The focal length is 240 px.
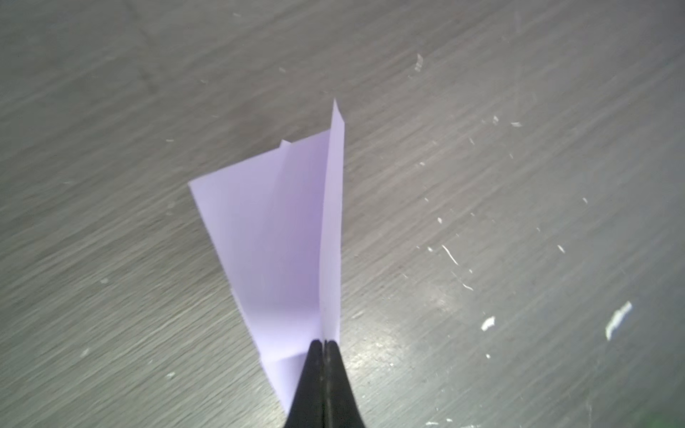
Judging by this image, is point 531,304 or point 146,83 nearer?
point 146,83

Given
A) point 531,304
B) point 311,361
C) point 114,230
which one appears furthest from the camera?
point 531,304

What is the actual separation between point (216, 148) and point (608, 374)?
0.34m

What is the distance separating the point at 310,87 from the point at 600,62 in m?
0.24

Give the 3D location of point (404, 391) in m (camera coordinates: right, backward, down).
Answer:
(0.055, -0.171, 0.117)

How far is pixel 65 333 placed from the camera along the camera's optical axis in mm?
149

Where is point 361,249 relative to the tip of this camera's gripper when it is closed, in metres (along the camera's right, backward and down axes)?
(0.025, -0.077, -0.028)

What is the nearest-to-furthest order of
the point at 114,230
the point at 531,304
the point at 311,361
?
1. the point at 311,361
2. the point at 114,230
3. the point at 531,304

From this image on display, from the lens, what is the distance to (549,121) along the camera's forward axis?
191mm

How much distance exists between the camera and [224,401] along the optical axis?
0.519ft

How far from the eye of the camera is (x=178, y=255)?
0.519 feet

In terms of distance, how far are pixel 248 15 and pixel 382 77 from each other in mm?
103

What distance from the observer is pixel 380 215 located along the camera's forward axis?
0.17m

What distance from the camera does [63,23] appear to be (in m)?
0.16

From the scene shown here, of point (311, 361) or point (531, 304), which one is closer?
point (311, 361)

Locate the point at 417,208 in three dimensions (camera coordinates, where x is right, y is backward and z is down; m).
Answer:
(0.067, -0.177, -0.005)

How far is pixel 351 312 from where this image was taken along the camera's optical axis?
0.17 metres

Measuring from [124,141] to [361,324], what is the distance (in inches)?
7.75

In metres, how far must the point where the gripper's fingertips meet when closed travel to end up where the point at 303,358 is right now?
0.08

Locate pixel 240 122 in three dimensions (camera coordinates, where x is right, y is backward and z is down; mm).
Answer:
(-60, -165, -60)

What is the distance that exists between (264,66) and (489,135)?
17.5 cm

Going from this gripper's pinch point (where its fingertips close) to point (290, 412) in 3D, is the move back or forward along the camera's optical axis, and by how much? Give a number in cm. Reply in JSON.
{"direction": "back", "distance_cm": 3.3}

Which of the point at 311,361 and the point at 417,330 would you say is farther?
the point at 417,330

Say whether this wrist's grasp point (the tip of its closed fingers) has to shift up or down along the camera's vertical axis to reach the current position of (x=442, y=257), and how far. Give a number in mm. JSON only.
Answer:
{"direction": "up", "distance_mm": 22}

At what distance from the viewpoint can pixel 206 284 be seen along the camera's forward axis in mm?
159

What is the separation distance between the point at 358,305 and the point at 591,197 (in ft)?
0.68

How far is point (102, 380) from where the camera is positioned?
0.495 ft
